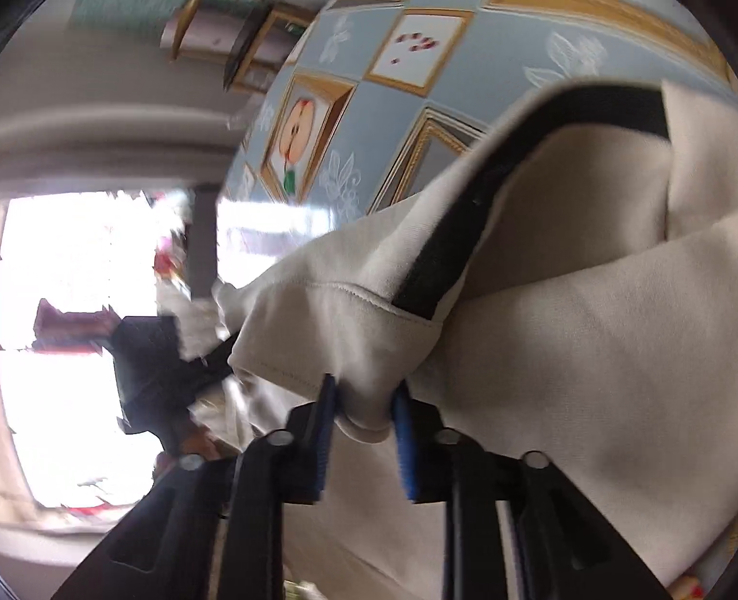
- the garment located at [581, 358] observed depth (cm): 7.1
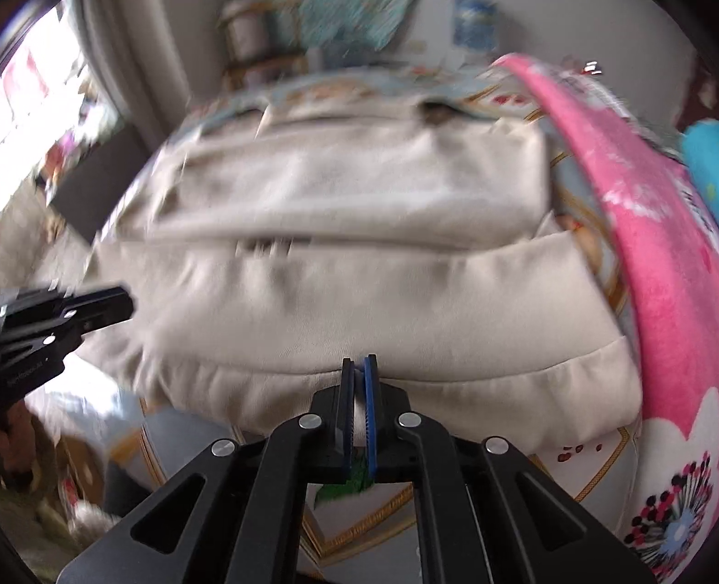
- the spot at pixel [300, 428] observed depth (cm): 7.3
